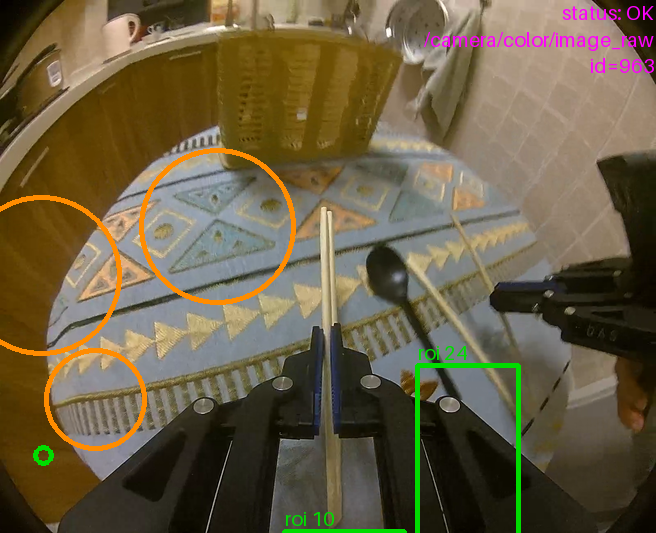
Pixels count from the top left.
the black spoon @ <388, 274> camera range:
190 millimeters
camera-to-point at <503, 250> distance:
266 millimeters
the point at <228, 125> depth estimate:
196 millimeters
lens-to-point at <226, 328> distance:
158 millimeters
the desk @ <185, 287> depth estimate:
165 millimeters
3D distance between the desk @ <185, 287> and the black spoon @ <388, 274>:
154 millimeters
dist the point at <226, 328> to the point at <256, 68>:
208 millimeters
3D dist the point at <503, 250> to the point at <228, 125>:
345 millimeters
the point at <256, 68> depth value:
153 millimeters
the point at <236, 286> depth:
175 millimeters
